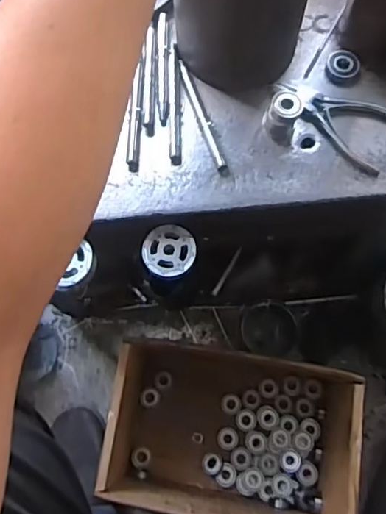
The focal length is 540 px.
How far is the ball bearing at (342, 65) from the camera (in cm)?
57.8
